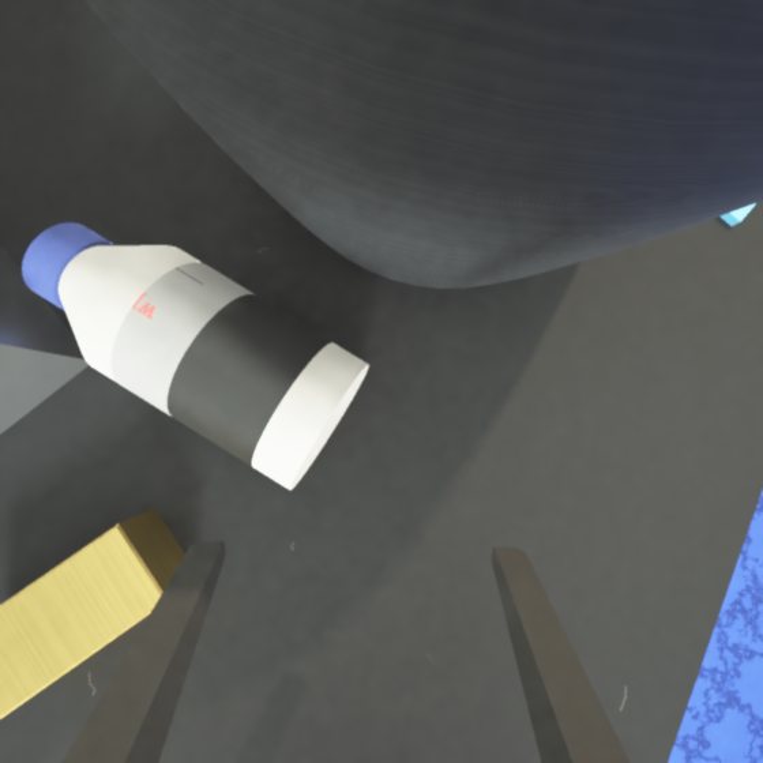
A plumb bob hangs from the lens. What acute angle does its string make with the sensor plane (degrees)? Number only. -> 86
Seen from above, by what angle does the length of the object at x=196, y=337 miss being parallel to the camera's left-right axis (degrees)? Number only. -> 31
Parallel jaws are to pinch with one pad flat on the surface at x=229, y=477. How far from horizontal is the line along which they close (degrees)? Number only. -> 90
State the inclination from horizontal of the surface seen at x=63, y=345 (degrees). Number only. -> 90
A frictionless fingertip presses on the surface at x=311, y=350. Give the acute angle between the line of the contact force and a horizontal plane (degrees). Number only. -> 44
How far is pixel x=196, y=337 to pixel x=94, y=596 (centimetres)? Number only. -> 10.0
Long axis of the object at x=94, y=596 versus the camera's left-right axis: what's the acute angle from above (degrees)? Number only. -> 35
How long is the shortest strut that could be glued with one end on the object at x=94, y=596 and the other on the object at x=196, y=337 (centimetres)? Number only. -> 4.2
